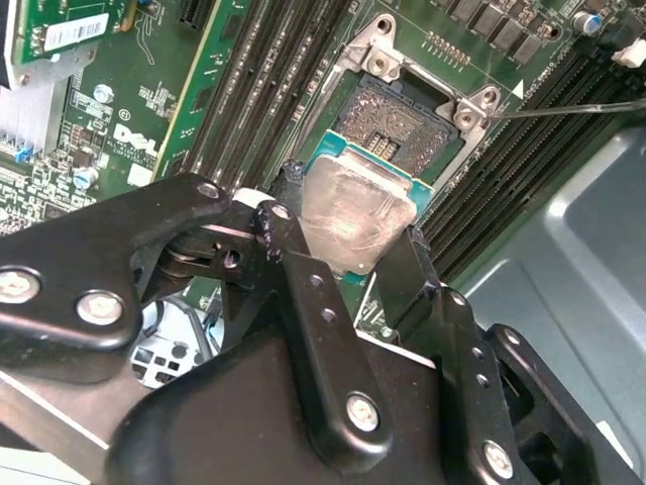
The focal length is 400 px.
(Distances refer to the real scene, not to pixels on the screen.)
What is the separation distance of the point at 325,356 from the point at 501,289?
0.17 meters

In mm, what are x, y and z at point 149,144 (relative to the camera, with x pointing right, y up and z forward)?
(-82, 46, 190)

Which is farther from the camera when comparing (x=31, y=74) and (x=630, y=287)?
(x=630, y=287)

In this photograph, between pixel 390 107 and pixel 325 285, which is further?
pixel 390 107

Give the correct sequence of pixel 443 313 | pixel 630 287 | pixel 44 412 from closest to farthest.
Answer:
pixel 44 412 < pixel 443 313 < pixel 630 287

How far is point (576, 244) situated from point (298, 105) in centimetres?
14.2

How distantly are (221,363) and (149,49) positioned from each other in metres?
0.15

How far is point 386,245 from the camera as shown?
0.498 ft

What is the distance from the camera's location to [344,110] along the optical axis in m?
0.17

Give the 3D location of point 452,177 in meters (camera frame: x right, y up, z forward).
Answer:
(0.065, 0.031, 0.197)

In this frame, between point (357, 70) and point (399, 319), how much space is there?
104 millimetres

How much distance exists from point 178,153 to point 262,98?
43 millimetres

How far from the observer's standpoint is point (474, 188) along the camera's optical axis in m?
0.20

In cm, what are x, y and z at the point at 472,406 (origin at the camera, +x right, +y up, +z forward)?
(2.9, -3.2, 7.6)

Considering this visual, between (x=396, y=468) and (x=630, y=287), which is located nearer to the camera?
(x=396, y=468)

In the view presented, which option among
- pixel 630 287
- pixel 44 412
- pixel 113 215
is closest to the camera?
pixel 44 412

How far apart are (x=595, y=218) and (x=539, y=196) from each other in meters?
0.03

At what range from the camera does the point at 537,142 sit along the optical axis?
18.5cm

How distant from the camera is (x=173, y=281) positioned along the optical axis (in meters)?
0.10

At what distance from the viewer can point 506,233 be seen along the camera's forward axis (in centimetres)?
21.6

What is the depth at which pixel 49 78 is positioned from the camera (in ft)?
0.41

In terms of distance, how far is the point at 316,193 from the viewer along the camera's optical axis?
0.460ft

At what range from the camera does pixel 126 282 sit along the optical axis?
6.7cm
